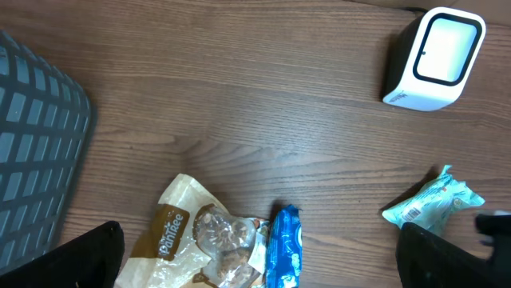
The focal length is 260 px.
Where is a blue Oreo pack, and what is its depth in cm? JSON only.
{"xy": [284, 246], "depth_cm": 35.0}
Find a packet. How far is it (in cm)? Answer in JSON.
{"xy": [444, 197], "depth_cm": 37.9}
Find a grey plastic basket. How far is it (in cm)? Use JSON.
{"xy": [46, 111], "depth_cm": 26.9}
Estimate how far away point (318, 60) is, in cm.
41.2
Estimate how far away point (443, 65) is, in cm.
34.3
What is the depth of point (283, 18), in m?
0.413
